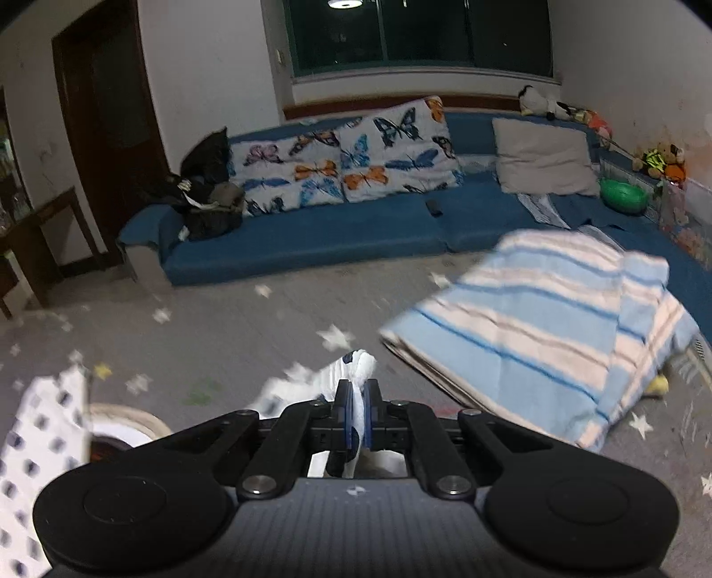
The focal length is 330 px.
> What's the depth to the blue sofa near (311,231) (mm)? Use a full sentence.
The distance between the lens and the blue sofa near (311,231) is 1244 millimetres.
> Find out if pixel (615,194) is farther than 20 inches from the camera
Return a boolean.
true
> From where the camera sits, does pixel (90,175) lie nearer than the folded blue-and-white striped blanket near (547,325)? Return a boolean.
false
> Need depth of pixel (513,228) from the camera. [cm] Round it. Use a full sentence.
From the viewpoint of this photo, pixel (513,228) is 112 centimetres away.
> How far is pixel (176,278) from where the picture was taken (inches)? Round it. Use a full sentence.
The range from the camera to pixel (176,278) is 46 inches.
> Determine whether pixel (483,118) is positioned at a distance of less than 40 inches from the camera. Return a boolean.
false
